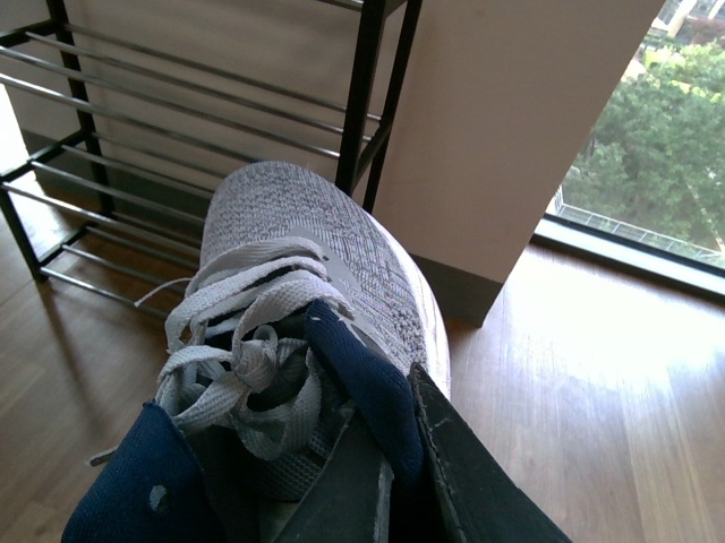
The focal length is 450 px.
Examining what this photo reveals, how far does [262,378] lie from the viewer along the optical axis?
0.097 m

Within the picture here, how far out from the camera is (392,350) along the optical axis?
0.373ft

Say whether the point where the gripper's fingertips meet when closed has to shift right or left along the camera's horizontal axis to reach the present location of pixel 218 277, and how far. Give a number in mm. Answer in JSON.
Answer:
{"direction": "left", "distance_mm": 48}

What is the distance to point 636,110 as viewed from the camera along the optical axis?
885 millimetres

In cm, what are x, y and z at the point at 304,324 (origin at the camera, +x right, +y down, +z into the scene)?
(-1.3, 1.1, 10.3)

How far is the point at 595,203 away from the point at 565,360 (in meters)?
0.382

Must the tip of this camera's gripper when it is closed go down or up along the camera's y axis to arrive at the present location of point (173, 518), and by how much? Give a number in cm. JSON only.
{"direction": "down", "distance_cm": 2.3}

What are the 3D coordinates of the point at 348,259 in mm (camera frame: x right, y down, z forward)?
(-5, -6, 158)

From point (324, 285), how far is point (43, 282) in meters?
0.861

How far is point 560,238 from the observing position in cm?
103.1

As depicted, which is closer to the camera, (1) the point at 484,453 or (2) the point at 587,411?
(1) the point at 484,453

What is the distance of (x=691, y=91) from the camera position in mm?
844

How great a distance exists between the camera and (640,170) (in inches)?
37.29

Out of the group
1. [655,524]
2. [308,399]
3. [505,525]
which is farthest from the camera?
[655,524]

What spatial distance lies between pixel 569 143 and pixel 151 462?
622 millimetres

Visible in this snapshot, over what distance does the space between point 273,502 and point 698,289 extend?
1215 millimetres

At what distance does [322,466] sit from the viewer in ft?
0.312

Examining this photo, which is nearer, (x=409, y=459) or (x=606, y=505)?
(x=409, y=459)

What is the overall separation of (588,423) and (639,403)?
13.8cm

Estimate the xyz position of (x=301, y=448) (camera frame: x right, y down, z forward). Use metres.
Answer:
(-0.013, 0.037, 0.096)

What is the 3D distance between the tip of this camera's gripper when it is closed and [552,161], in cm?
59.3

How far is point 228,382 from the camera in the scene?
96 millimetres

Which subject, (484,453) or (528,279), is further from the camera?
(528,279)

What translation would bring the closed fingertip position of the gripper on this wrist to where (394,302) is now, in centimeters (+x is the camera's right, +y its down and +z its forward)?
(0.3, -1.4, 4.9)

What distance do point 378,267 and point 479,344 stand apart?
0.730m

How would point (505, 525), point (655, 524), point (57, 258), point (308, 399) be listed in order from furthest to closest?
point (57, 258) > point (655, 524) > point (308, 399) > point (505, 525)

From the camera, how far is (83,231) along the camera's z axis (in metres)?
0.830
